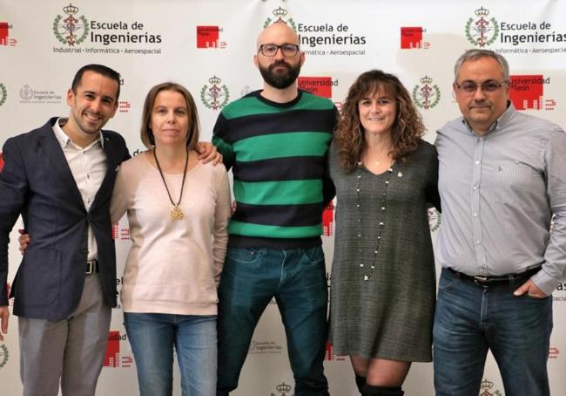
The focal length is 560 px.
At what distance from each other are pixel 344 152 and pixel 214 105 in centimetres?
107

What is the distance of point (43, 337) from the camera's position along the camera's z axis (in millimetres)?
1890

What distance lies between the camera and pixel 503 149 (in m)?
1.85

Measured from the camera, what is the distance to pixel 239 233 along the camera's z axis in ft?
7.06

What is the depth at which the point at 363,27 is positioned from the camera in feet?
9.37

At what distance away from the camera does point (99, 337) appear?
2.00 meters

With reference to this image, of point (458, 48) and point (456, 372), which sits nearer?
point (456, 372)

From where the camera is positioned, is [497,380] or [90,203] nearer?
[90,203]

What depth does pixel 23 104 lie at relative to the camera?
284cm

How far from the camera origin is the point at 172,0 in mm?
2842

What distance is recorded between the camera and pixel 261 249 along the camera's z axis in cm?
210

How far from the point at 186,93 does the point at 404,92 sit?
793 millimetres

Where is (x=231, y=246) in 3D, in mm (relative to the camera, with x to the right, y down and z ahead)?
(-200, 187, 2174)

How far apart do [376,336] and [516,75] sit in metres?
1.65

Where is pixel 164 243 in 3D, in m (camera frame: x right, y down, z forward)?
(-0.42, 0.16, 1.97)

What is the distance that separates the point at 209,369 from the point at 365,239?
73 cm

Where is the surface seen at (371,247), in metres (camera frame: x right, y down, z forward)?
(0.31, 0.17, 1.95)

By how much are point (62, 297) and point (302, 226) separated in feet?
2.86

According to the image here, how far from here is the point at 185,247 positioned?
1.97 metres

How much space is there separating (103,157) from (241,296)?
72 cm

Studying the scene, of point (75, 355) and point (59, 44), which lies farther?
point (59, 44)
